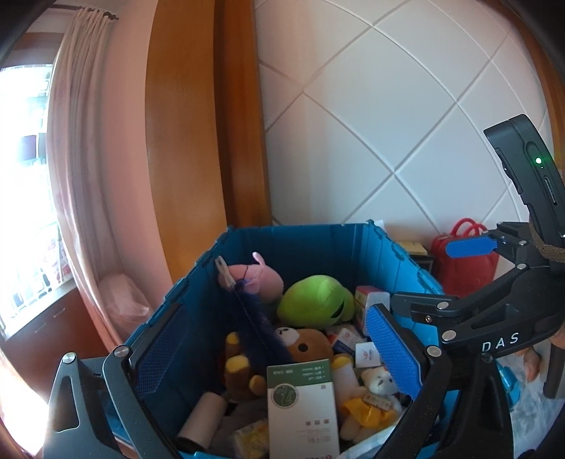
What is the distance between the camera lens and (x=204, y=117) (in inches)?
21.78

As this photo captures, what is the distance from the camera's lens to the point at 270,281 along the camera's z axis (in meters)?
0.405

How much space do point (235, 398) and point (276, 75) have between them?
878mm

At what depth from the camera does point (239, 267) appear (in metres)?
0.418

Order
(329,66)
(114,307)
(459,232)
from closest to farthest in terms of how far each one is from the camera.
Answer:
(329,66), (459,232), (114,307)

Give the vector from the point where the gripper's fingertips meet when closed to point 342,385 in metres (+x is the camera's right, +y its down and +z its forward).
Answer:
(0.080, 0.145, 0.089)

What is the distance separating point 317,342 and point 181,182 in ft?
2.021

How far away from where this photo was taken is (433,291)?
0.245 metres

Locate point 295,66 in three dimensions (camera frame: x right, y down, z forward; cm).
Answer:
(5.7, -60.5, 57.3)

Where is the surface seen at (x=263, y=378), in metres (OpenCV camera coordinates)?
(-0.019, 0.174, 0.235)

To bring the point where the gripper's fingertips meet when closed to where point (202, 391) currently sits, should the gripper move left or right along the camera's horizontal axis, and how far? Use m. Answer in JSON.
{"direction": "left", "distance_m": 0.121}

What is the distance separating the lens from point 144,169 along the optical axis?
86.2cm

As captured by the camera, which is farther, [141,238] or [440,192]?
[141,238]

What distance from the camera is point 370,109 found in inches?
22.82

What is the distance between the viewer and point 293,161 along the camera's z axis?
2.301ft

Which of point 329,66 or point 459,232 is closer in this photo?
point 329,66

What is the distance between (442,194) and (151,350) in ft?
2.855

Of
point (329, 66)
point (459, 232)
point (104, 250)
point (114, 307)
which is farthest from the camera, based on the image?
point (104, 250)

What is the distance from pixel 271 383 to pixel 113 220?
1298 millimetres

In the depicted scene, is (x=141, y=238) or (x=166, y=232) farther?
(x=141, y=238)

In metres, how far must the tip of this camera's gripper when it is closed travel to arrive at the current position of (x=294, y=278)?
0.514

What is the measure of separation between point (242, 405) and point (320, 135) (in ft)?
2.426

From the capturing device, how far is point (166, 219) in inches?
27.89

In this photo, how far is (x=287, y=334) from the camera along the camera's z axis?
300 millimetres

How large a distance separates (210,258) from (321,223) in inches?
17.67

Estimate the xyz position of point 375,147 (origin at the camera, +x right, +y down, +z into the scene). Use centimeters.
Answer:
(32.2, -31.3, 62.3)

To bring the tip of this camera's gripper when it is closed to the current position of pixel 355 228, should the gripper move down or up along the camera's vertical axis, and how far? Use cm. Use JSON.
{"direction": "up", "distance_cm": 6.9}
